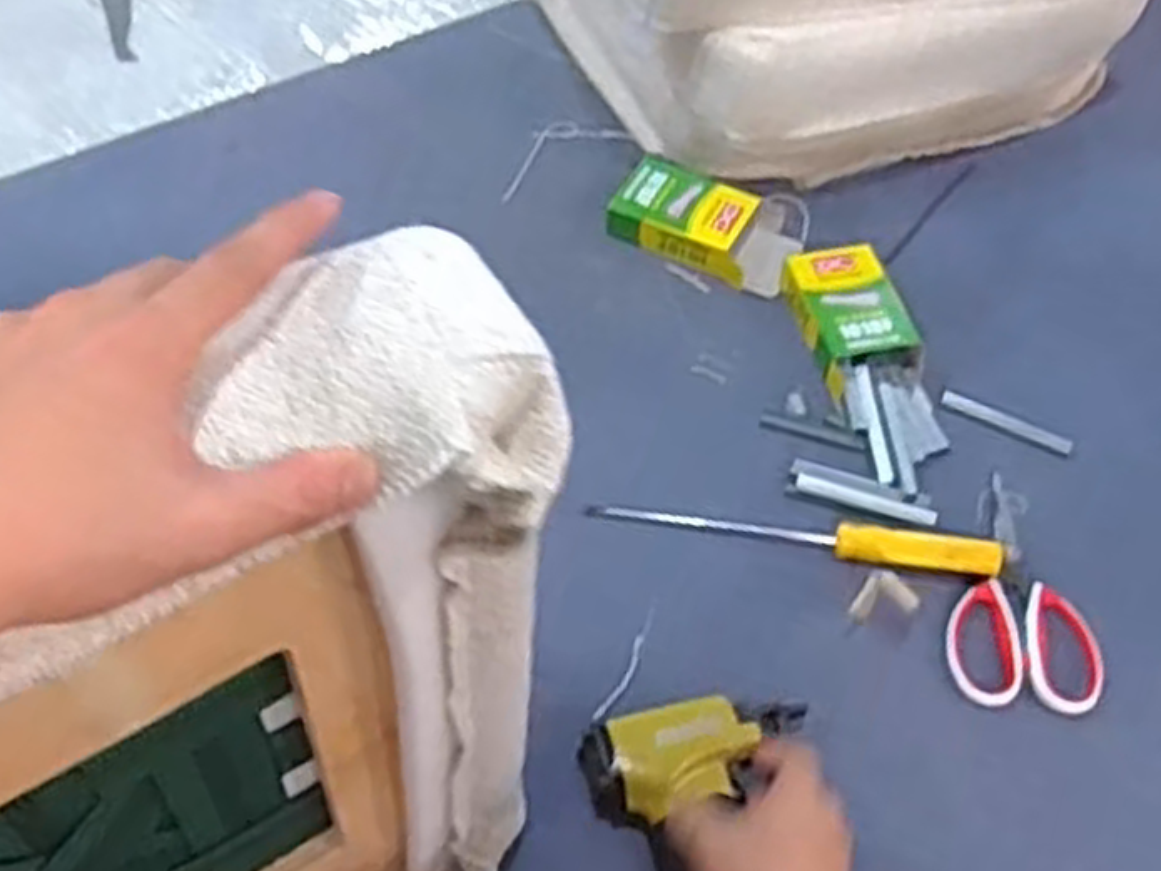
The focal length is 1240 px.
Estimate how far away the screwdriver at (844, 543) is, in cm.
86.9
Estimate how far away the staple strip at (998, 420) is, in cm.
94.3
